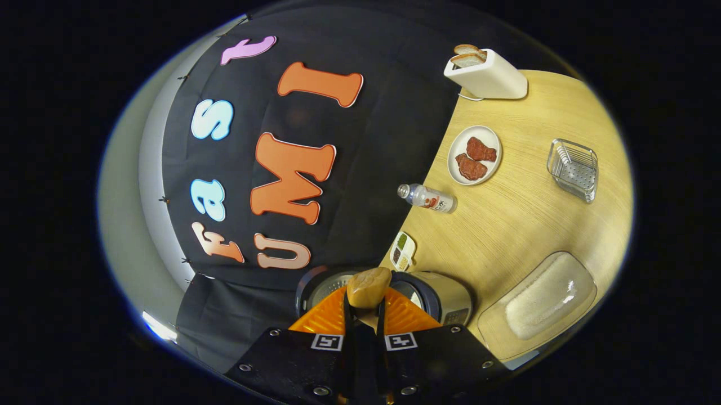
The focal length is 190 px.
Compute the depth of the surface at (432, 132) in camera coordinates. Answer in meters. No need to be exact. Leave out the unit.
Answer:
0.63
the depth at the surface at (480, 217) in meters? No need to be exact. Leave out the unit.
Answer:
0.40
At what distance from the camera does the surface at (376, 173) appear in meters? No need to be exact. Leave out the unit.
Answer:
0.69
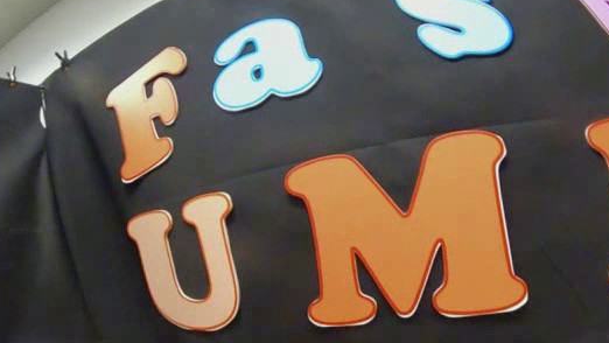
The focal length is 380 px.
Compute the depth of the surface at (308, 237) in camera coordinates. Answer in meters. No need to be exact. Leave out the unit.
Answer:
0.64
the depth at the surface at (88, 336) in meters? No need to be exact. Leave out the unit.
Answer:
0.76
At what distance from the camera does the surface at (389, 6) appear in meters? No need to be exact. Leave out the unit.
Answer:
0.66
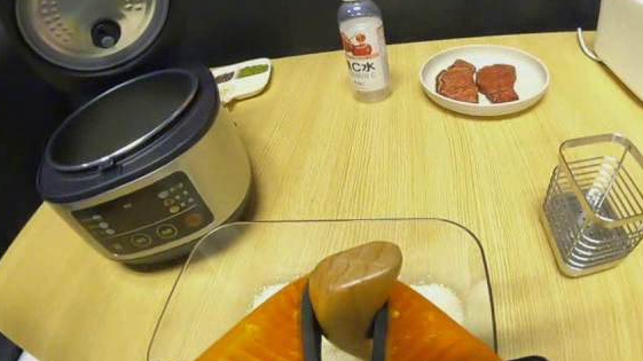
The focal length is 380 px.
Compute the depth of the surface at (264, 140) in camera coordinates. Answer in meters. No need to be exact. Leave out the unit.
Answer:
0.55
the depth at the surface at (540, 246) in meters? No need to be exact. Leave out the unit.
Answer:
0.29
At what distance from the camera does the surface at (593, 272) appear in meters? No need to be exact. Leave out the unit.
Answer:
0.25
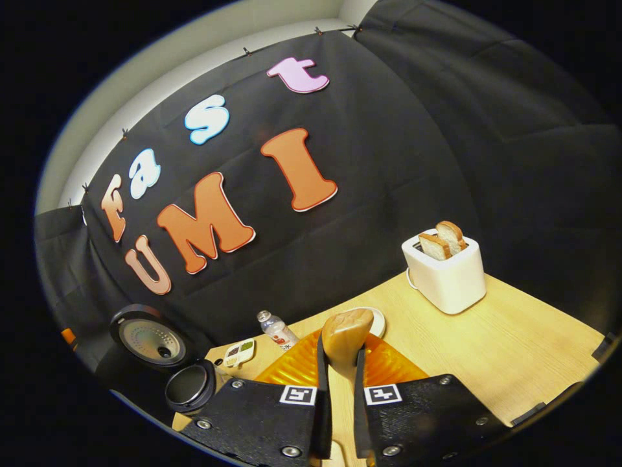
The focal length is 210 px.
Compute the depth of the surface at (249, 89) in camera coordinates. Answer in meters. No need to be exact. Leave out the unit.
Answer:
0.58
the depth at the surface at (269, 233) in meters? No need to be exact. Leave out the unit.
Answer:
0.70
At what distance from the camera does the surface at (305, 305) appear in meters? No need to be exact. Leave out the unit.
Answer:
0.75
